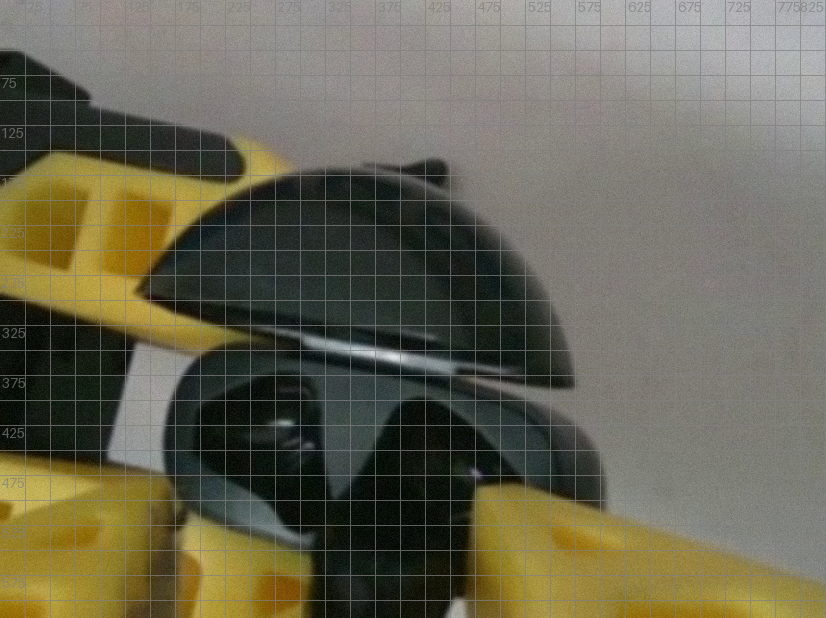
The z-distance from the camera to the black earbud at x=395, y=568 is 8.6 cm.
